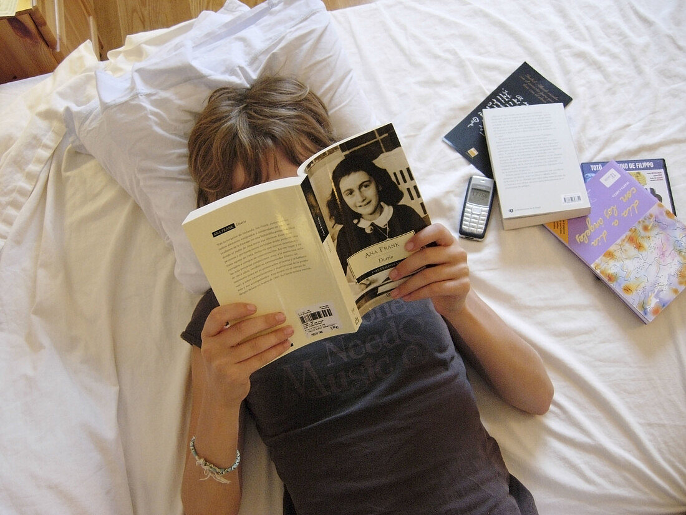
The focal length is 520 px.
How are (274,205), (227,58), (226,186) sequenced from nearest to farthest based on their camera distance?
(274,205)
(226,186)
(227,58)

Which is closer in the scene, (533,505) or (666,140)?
(533,505)

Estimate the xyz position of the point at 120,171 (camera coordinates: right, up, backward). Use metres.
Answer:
(-0.44, 0.17, -1.01)

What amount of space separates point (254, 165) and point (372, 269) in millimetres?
246

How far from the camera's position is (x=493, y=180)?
1124mm

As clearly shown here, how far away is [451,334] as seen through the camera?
2.97ft

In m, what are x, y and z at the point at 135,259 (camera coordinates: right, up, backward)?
(-0.42, -0.01, -1.04)

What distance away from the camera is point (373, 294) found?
0.69m

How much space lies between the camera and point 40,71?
1322mm

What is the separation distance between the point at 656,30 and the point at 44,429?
1561mm

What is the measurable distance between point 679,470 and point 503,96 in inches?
32.9

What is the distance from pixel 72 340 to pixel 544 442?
88cm

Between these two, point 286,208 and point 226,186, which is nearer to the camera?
point 286,208

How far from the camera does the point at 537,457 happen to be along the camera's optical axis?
0.91 metres

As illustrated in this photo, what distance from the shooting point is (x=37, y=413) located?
0.86m

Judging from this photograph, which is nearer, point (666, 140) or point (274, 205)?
point (274, 205)

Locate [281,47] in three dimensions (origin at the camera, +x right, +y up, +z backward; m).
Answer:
(-0.12, 0.42, -1.04)

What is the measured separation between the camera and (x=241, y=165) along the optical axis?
2.56 feet

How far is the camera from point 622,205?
42.7 inches

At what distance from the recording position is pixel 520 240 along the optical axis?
1082 mm

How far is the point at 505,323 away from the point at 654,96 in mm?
717

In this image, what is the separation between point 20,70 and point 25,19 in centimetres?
14

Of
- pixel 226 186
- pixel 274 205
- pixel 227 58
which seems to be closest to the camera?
pixel 274 205
